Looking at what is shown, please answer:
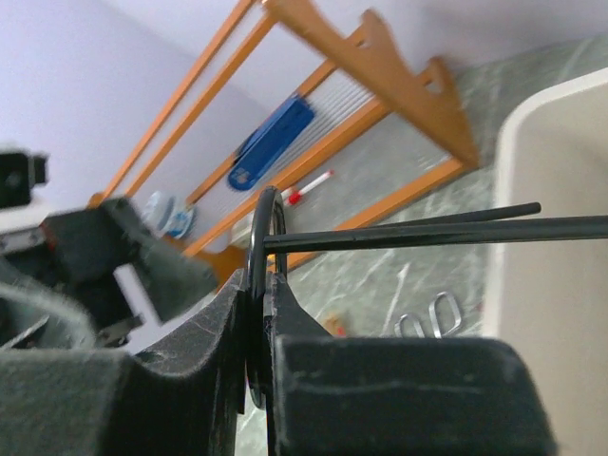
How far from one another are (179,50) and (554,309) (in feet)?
2.69

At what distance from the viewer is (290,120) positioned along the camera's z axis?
0.50 m

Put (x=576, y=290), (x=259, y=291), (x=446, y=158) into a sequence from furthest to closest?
1. (x=446, y=158)
2. (x=576, y=290)
3. (x=259, y=291)

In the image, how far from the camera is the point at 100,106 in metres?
0.77

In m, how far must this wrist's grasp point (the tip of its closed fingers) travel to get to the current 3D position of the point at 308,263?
0.51

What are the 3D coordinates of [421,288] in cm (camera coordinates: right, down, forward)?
(13.2, 6.8, 47.7)

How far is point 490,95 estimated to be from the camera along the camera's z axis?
505 millimetres

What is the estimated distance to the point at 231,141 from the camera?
92.4cm

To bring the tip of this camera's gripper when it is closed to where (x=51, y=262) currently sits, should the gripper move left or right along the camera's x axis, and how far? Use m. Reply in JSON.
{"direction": "left", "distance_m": 0.152}

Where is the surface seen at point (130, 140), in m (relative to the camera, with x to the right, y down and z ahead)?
(-0.348, -0.176, 0.803)

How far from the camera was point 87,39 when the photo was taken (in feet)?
2.43

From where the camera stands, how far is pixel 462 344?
3.6cm

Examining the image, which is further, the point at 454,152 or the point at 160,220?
the point at 160,220

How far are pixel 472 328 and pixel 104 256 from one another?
341 millimetres

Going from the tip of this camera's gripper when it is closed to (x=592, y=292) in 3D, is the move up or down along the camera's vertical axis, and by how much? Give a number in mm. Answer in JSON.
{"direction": "down", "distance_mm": 30}

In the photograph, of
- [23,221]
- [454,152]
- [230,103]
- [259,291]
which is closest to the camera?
[259,291]

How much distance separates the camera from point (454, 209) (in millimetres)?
483

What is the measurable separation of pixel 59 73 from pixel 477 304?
778mm

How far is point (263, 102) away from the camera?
0.95 meters

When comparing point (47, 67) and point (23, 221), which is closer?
point (23, 221)

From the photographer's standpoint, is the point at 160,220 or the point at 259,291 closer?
the point at 259,291

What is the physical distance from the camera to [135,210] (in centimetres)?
29.6

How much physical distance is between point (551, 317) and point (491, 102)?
0.31m

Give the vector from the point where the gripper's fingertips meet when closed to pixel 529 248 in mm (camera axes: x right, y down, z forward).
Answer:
(162, -5, 128)

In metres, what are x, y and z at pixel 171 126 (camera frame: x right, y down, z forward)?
(-0.167, -0.127, 0.506)

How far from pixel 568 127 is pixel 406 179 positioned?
0.27 metres

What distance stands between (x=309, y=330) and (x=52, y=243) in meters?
0.24
